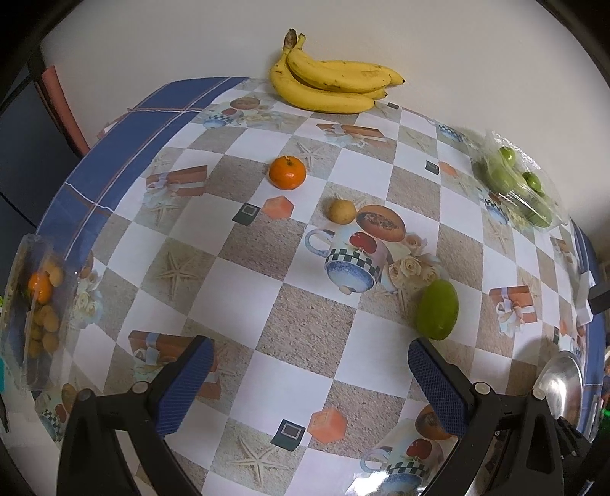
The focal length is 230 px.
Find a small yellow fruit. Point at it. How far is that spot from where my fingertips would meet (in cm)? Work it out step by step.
Where the fingertips would meet: pixel (308, 329), depth ~ 13.1 cm
Small yellow fruit: pixel (342, 212), depth ~ 20.8 cm
Forward = object depth - fingertip depth = 20.8 - 13.1 = 7.7 cm
Right of the fingertips ~ 3.0 cm
Down from the fingertips ~ -8.6 cm
Total distance = sqrt(forward**2 + right**2 + down**2) = sqrt(7.7**2 + 3.0**2 + (-8.6)**2) = 11.9 cm
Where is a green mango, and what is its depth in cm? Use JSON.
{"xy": [439, 305], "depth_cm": 16.5}
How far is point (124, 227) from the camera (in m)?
0.213
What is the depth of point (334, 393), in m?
0.166
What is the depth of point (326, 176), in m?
0.246
